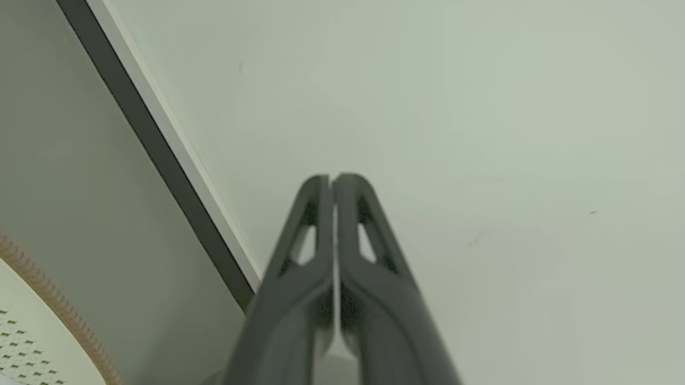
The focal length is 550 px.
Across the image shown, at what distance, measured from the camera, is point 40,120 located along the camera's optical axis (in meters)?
0.625

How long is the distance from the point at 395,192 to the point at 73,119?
17.53 inches

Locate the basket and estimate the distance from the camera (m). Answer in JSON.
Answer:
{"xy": [51, 304], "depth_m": 0.440}

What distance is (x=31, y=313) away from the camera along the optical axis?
0.445m

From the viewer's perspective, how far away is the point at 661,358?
945mm

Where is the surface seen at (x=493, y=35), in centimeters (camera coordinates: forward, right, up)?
(63.6, 17.7, 18.4)

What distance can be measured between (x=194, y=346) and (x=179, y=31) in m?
0.478

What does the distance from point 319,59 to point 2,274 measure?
425 mm

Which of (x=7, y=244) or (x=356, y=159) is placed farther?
(x=356, y=159)

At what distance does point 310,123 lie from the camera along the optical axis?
746mm

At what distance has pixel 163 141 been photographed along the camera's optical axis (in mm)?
788

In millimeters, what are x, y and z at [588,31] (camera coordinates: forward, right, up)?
(619, 280, 184)

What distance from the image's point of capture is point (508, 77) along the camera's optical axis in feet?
2.187

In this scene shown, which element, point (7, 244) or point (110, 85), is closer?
point (7, 244)

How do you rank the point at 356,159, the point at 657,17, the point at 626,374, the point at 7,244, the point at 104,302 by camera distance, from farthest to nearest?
the point at 626,374
the point at 356,159
the point at 104,302
the point at 657,17
the point at 7,244

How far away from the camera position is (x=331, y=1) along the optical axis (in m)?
0.634

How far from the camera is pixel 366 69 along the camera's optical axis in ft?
2.244

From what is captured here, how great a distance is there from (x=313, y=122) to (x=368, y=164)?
3.89 inches
